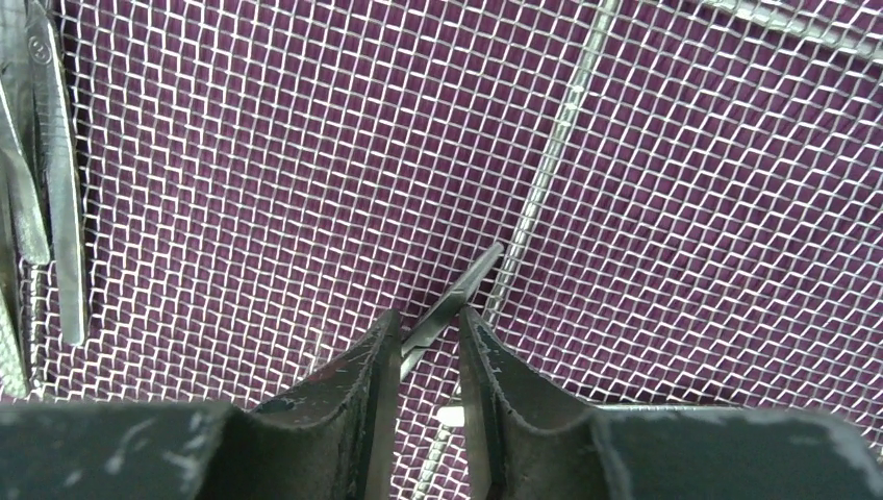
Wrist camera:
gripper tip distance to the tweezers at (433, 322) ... 0.4 cm
